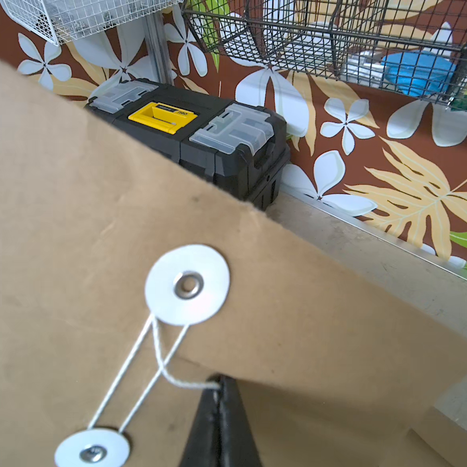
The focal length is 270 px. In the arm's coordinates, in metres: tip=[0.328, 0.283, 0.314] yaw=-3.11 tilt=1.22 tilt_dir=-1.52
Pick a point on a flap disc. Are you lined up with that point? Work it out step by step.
Flap disc: pixel (187, 285)
Where the gripper would land if it went straight down: (219, 391)
Error right in the picture ≈ -0.007 m
Error up in the picture ≈ 0.015 m
Picture right, in the arm's axes = (cos(yaw), sin(yaw)) = (cos(-3.11), sin(-3.11)) = (-1.000, -0.032)
Picture up, in the arm's axes = (-sin(yaw), cos(yaw)) = (0.032, -1.000)
Move = error right × picture right + error up × picture up = -0.007 × (-1.000, -0.032) + 0.015 × (0.032, -1.000) = (0.007, -0.015) m
Target = tip + move = (0.328, 0.283) + (0.007, -0.015) = (0.335, 0.268) m
Length of the move = √(0.007² + (-0.015)²) = 0.017 m
Lined up (within 0.02 m)? 0.017 < 0.02, so yes
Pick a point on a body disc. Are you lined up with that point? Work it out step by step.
Body disc: pixel (91, 453)
Where the gripper would land if it went straight down: (219, 391)
Error right in the picture ≈ -0.043 m
Error up in the picture ≈ -0.016 m
Picture right, in the arm's axes = (cos(yaw), sin(yaw)) = (cos(-3.11), sin(-3.11)) = (-1.000, -0.032)
Picture up, in the arm's axes = (-sin(yaw), cos(yaw)) = (0.032, -1.000)
Move = error right × picture right + error up × picture up = -0.043 × (-1.000, -0.032) + (-0.016) × (0.032, -1.000) = (0.042, 0.017) m
Target = tip + move = (0.328, 0.283) + (0.042, 0.017) = (0.370, 0.300) m
Length of the move = √(0.042² + 0.017²) = 0.045 m
Lined up (within 0.02 m)? 0.045 ≥ 0.02, so no
